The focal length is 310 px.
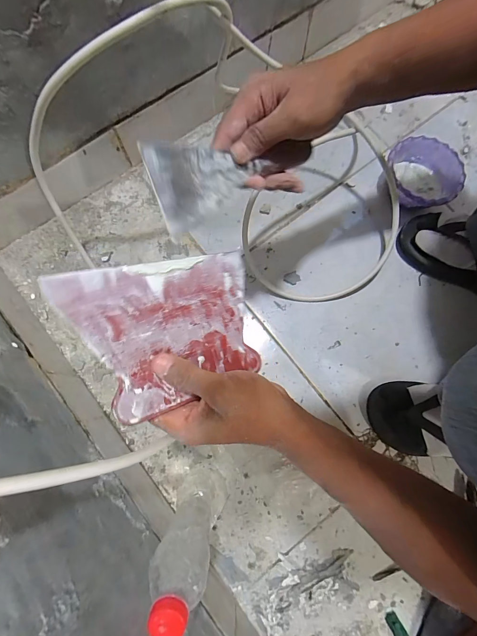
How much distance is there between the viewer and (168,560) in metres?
0.29

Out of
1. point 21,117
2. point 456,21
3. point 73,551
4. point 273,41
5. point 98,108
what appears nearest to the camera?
point 73,551

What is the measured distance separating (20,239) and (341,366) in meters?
0.58

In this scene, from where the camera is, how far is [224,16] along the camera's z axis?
0.35m

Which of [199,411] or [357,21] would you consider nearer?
[199,411]

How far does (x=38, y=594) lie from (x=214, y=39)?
67.3cm

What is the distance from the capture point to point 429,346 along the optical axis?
502mm

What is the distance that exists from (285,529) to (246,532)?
0.06 meters

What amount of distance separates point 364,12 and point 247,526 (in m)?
0.97

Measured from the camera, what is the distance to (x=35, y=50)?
0.38m

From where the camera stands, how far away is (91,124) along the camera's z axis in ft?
1.59

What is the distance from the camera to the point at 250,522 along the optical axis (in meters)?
0.45

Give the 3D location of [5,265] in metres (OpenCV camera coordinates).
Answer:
(-0.393, -0.087, 0.554)

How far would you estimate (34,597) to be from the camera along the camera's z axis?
0.19 m

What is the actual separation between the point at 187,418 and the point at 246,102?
10.35 inches

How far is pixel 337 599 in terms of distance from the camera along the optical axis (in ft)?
1.39

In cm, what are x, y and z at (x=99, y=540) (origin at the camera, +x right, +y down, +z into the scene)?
(-12.4, 20.1, 27.9)

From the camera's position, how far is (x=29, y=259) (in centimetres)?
55.7

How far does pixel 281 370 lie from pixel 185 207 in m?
0.31

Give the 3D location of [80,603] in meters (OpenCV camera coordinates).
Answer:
(-0.111, 0.202, 0.217)

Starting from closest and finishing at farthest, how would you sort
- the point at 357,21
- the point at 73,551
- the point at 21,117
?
the point at 73,551 < the point at 21,117 < the point at 357,21

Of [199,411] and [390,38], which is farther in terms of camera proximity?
[390,38]

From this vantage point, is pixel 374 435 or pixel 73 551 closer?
pixel 73 551
